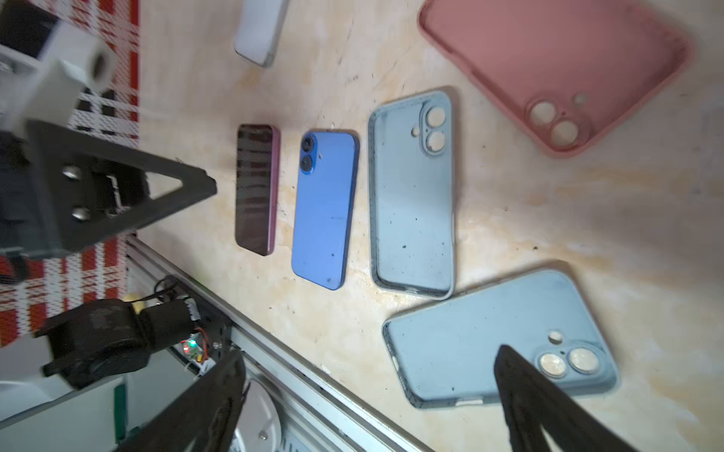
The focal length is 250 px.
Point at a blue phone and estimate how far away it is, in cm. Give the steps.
Position in the image: (330, 149)
Edges: (316, 283), (331, 131)
Size in the image = √((331 - 316)² + (283 - 131)²) = 153 px
True size ≈ 14.5 cm
Depth = focal length · true size / size in the image = 250 · 14.5 / 153 = 23.7 cm
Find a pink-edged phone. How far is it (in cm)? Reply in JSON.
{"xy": [257, 137], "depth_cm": 29.9}
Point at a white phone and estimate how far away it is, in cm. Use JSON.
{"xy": [257, 30], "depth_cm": 29.2}
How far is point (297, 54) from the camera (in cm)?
27.2
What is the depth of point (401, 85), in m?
0.21
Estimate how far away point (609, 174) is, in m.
0.15
